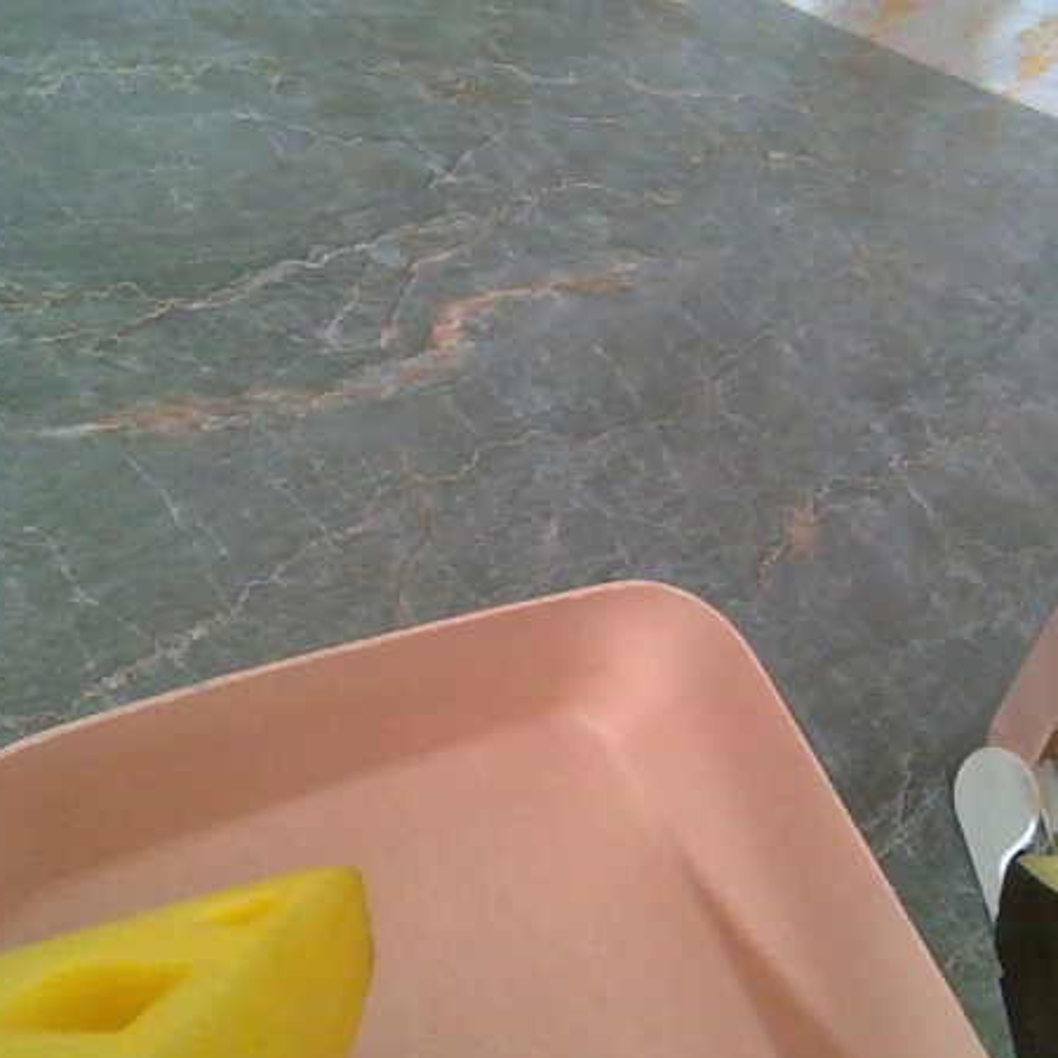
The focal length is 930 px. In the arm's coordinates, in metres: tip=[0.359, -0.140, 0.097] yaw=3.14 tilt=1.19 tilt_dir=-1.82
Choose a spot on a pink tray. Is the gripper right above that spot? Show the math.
Pink tray: pixel (643, 922)
Going straight down, the gripper lands at: (425, 1053)
Gap right in the image ≈ 0.040 m
Gap up in the image ≈ 0.027 m
Image right, in the arm's axes = (cos(yaw), sin(yaw)) = (cos(3.14), sin(3.14)) = (-1.000, 0.002)
Image up, in the arm's axes = (-sin(yaw), cos(yaw)) = (-0.002, -1.000)
Move = gap right · image right + gap up · image up = 0.040 · (-1.000, 0.002) + 0.027 · (-0.002, -1.000) = (-0.040, -0.027) m
New position = tip + move = (0.359, -0.140) + (-0.040, -0.027) = (0.319, -0.167) m
Length of the move = √((-0.040)² + (-0.027)²) = 0.048 m
Lined up (within 0.02 m)? 0.048 ≥ 0.02, so no
